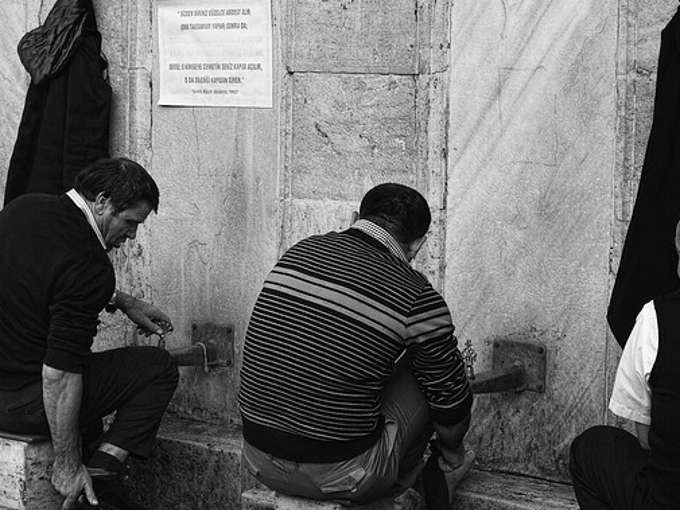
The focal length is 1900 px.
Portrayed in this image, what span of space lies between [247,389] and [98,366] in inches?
41.0

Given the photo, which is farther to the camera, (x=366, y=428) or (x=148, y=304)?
(x=148, y=304)

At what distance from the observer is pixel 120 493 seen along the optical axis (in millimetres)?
7158

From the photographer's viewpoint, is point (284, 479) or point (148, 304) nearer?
point (284, 479)

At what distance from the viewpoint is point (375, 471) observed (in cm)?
609

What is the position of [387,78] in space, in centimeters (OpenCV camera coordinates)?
(17, -65, 708)

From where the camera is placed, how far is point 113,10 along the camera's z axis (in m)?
7.98

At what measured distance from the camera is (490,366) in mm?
6891

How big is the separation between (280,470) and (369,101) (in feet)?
5.37

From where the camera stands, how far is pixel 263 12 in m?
7.46

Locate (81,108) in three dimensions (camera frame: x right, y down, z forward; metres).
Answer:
(-1.08, -0.62, 7.92)

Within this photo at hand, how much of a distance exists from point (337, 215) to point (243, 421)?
1.25 m

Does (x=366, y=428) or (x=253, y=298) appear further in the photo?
(x=253, y=298)

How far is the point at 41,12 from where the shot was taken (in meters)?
8.24

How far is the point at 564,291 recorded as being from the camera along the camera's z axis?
6.70m

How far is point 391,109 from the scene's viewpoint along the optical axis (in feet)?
23.2

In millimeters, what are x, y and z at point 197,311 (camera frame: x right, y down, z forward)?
(-590, 234, 7835)

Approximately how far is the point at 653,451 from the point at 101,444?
252 centimetres

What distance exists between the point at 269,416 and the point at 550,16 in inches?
68.2

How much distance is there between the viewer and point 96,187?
684cm

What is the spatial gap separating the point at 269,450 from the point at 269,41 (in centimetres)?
196
